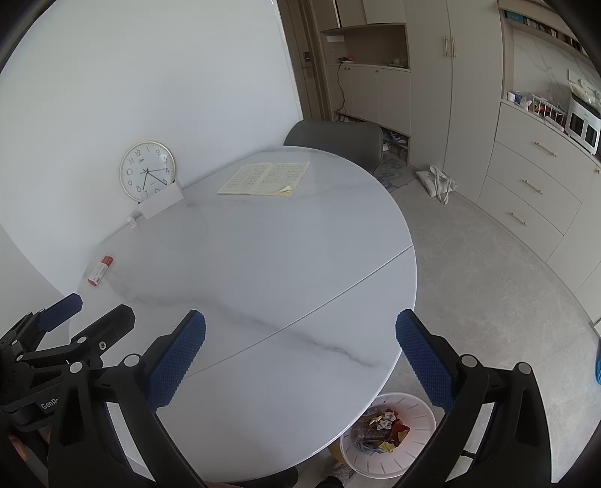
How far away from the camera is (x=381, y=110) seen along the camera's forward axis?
1868mm

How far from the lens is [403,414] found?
1.780 ft

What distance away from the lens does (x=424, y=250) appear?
1.37 metres

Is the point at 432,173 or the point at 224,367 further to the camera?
the point at 432,173

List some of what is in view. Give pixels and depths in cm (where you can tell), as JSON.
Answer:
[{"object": "white waste bin", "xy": [405, 461]}, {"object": "floor", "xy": [471, 250], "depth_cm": 127.5}]

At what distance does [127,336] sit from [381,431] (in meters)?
0.80

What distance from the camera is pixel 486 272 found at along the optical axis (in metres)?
1.14

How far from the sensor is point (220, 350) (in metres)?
0.42

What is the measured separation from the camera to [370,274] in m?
0.48

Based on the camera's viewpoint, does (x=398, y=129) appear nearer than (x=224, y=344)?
No

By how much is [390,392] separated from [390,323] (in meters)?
0.77

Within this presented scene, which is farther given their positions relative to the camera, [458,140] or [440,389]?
[458,140]

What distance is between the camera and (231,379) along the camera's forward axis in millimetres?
377

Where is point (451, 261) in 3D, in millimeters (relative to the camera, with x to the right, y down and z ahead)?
(981, 89, 1269)

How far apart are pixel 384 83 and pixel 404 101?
0.881 ft

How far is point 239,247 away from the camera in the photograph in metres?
0.61

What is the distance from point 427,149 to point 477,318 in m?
1.45

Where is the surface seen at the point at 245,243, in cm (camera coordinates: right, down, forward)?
(-14.7, -1.1, 61.3)
